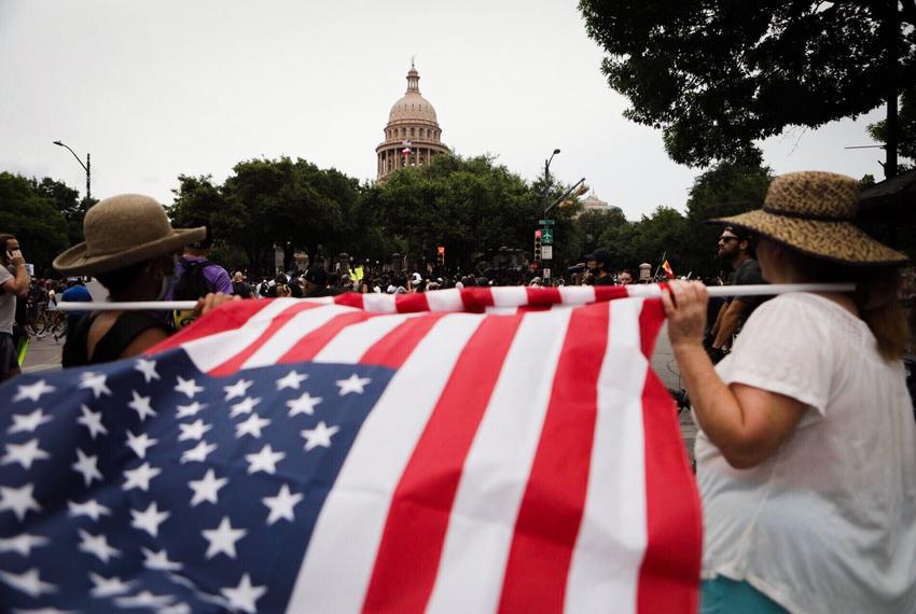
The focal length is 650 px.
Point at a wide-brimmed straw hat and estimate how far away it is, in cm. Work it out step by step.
Position in the image: (817, 219)
Edges: (709, 221), (905, 257)
Apparent span = sqrt((905 - 709)^2 + (257 - 221)^2) = 199 px
True span: about 41.8 cm
Distance = focal length * true span / apparent span = 650 * 41.8 / 199 = 136.5 cm
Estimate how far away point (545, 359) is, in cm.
137.1
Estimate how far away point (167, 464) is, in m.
1.33
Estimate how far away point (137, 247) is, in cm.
160.2
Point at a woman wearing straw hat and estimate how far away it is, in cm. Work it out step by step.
Position in the image: (125, 276)
Edges: (103, 360), (147, 196)
Apparent span = sqrt((147 - 103)^2 + (360 - 196)^2) = 170 px
True span: about 41.7 cm
Distance = focal length * true span / apparent span = 650 * 41.7 / 170 = 159.4 cm
